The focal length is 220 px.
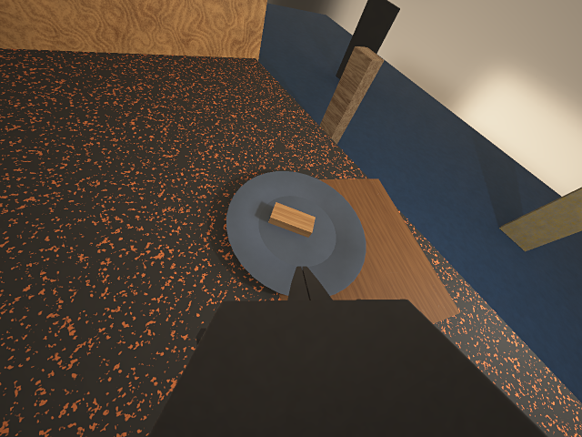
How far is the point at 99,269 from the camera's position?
290 mm

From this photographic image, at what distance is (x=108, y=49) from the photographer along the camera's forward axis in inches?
21.30

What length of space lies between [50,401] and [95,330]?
0.213ft

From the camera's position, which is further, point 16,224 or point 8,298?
point 16,224

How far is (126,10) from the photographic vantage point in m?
0.507

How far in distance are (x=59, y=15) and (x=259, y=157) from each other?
508mm

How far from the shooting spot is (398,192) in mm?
2006

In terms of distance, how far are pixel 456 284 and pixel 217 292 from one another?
1.573 ft

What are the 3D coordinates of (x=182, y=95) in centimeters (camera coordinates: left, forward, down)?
(26.9, 53.9, -30.5)

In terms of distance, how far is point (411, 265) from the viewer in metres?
0.452

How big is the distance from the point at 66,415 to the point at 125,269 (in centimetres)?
15.0

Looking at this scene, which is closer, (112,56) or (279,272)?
(279,272)

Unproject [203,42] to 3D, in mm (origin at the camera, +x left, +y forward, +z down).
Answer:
(259, 641, -519)

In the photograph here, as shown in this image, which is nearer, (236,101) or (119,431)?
(119,431)

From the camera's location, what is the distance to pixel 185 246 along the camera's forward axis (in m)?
0.339

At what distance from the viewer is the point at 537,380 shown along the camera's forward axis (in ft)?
1.286

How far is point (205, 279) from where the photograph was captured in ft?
1.053
